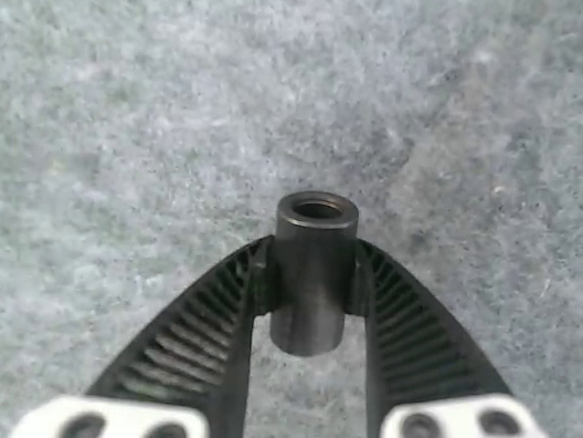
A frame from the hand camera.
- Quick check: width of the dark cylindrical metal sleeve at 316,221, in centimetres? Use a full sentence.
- Side to side, the width of the dark cylindrical metal sleeve at 316,221 is about 1.7 centimetres.
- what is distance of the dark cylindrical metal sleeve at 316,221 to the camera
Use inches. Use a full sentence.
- The distance between the lens and the dark cylindrical metal sleeve at 316,221 is 4.3 inches.
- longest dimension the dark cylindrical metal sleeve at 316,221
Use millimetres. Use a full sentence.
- Tip to tip, the dark cylindrical metal sleeve at 316,221 measures about 39 millimetres.
